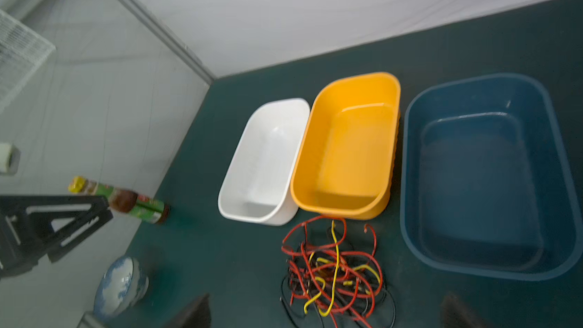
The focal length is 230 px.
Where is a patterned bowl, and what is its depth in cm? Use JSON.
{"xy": [130, 281], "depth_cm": 48.0}
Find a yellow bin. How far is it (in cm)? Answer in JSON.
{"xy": [341, 177], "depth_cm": 42.9}
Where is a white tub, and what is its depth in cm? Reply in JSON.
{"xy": [255, 199], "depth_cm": 50.2}
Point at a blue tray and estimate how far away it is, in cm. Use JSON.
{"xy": [492, 216], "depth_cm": 30.2}
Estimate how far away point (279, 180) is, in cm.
49.6
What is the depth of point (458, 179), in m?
0.339
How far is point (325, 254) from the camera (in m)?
0.365
